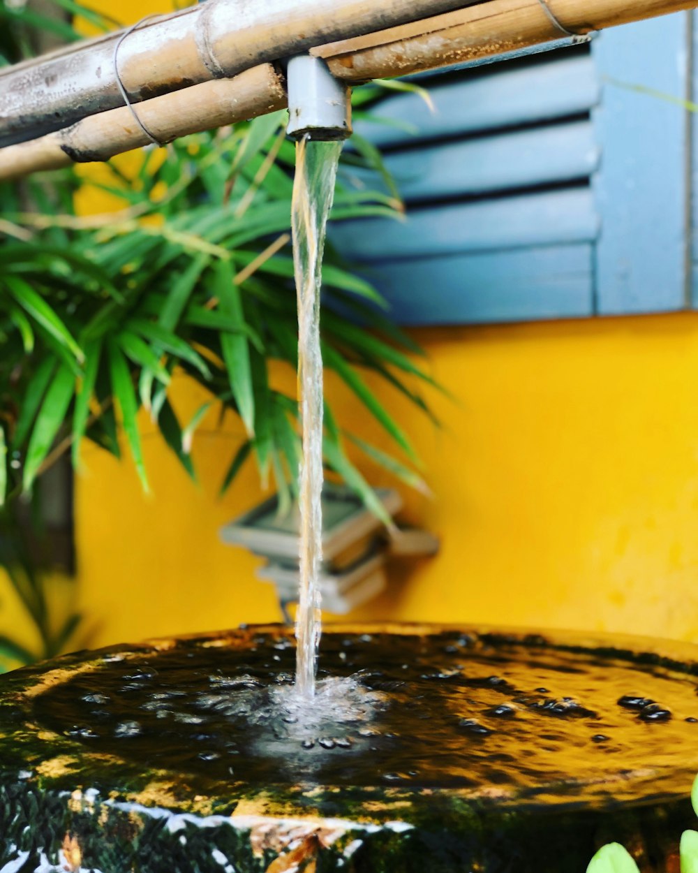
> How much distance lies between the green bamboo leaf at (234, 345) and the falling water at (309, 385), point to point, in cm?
29.2 cm
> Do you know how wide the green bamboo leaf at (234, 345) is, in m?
0.025 m
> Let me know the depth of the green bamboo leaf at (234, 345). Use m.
1.377 m
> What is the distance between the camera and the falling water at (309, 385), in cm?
110.0 cm
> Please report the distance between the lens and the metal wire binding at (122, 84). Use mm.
971 mm
